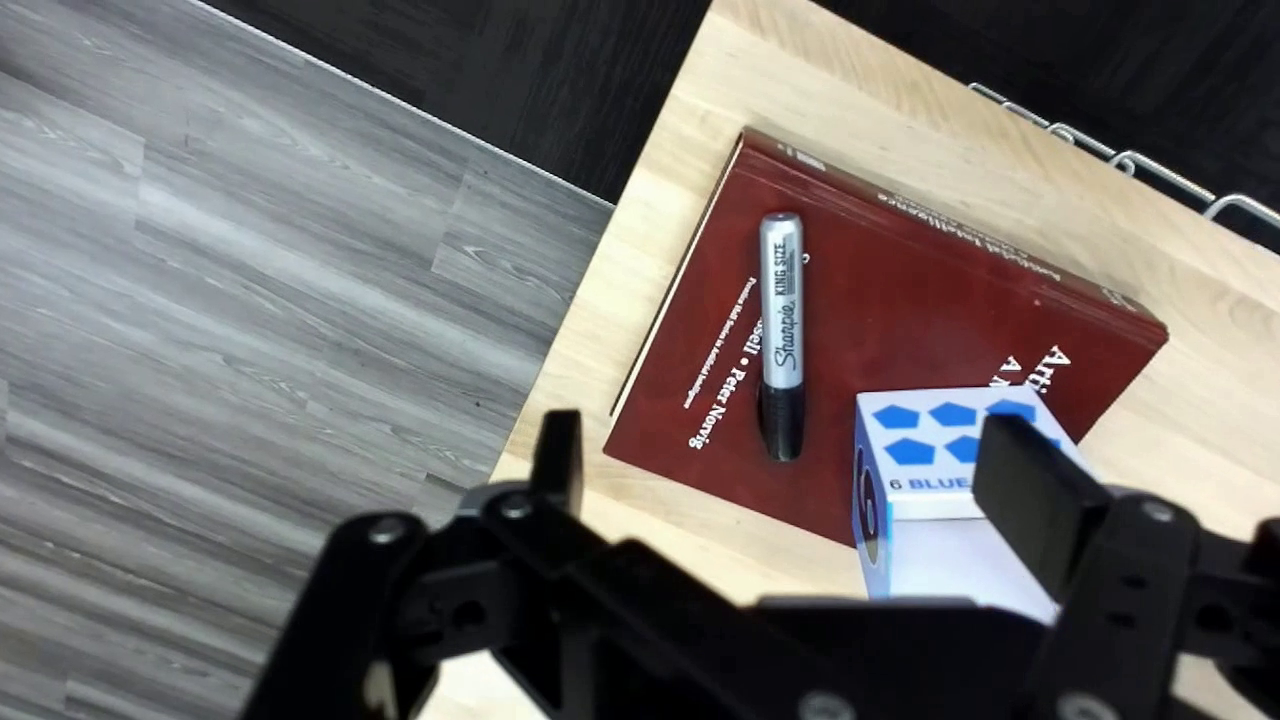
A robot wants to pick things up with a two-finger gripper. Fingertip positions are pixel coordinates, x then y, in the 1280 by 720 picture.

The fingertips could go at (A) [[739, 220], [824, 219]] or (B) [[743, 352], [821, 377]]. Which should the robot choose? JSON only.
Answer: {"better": "B", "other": "off_balance"}

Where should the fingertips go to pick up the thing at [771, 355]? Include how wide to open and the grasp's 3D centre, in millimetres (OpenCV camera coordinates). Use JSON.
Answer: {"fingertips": [[740, 339], [819, 337]], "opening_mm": 41, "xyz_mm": [72, -12, 389]}

